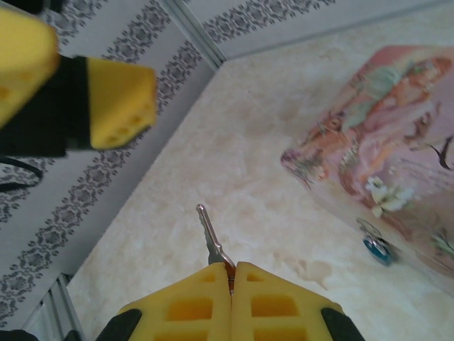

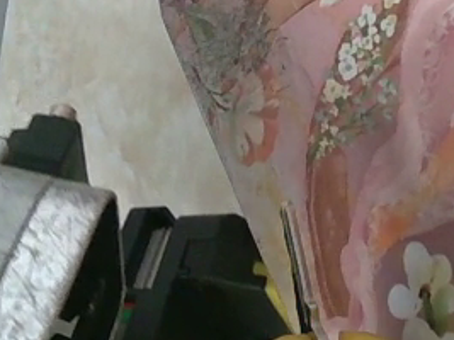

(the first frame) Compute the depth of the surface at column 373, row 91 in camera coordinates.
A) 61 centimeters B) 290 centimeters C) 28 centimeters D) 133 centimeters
C

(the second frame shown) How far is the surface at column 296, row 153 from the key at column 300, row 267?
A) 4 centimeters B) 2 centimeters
B

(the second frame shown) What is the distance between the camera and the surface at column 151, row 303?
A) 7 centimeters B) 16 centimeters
B

